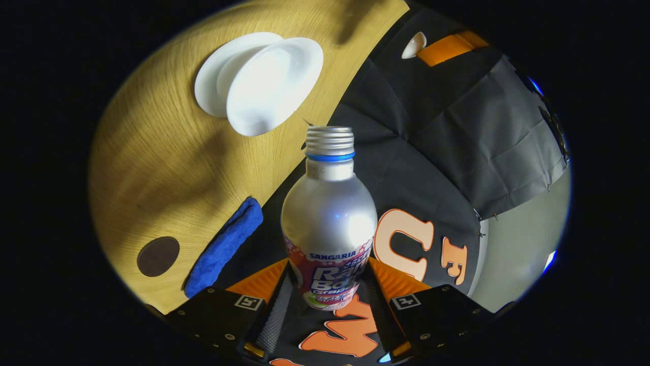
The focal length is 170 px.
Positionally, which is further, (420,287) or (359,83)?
(359,83)

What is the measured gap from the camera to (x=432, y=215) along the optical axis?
2.021ft

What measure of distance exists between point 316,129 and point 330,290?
0.125 metres

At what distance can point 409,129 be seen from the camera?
71.1 centimetres

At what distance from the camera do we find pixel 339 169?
86 millimetres

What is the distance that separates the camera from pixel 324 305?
0.430 feet

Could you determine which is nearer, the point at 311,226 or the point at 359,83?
the point at 311,226

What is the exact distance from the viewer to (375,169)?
2.266ft

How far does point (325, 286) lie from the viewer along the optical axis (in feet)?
0.360

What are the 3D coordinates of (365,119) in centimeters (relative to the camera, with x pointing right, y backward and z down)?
(21.9, -73.2, -44.8)

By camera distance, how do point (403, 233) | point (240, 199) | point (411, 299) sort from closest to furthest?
1. point (411, 299)
2. point (240, 199)
3. point (403, 233)

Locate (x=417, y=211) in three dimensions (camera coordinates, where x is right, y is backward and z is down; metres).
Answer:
(0.403, -0.623, 0.061)

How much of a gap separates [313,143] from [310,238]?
0.057m

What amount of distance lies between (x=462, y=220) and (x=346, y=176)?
86.4cm

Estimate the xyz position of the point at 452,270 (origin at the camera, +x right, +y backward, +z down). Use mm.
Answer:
(617, -532, 383)

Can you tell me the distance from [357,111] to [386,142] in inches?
9.67

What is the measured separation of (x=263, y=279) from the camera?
100 millimetres

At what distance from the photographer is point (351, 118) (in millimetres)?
742

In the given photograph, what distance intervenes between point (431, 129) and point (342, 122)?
49.7 cm

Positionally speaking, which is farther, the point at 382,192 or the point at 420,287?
the point at 382,192

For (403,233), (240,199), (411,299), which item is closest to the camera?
(411,299)

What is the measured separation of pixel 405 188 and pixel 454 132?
53.7cm

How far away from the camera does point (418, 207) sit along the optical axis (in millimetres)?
628
